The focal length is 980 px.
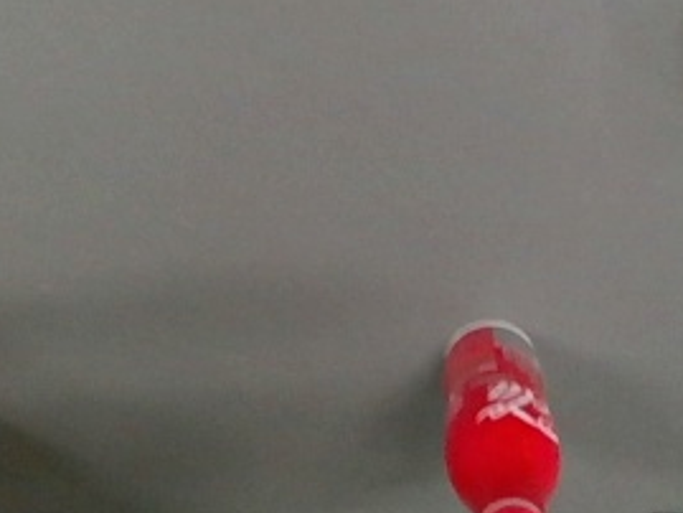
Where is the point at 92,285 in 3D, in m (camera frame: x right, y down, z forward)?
(-0.134, 0.015, 0.544)

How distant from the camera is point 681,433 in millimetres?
547

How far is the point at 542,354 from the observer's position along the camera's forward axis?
54.0cm

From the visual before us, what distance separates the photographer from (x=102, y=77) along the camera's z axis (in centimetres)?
51.2

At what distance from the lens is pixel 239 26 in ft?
1.640

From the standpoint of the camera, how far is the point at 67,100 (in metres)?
0.516

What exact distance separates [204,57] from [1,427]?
242 millimetres

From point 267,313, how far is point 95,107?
0.142 metres

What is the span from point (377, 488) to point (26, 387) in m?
0.205

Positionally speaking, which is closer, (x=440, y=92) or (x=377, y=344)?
(x=440, y=92)

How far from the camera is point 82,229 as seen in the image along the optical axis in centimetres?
53.5

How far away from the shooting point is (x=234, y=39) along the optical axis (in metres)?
0.502

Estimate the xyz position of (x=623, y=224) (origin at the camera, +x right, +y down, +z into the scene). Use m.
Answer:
(0.152, -0.017, 0.516)

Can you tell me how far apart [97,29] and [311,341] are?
0.200 metres

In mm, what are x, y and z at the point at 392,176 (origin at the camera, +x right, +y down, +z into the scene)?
(28, -43, 517)

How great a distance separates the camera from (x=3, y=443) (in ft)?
1.881

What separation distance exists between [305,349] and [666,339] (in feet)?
0.653

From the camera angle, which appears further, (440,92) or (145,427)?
(145,427)

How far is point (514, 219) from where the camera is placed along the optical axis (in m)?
0.519

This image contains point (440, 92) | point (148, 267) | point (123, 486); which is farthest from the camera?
point (123, 486)

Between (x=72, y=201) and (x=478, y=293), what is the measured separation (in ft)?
0.732

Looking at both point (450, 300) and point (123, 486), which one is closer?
point (450, 300)

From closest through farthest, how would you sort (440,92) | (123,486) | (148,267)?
(440,92), (148,267), (123,486)
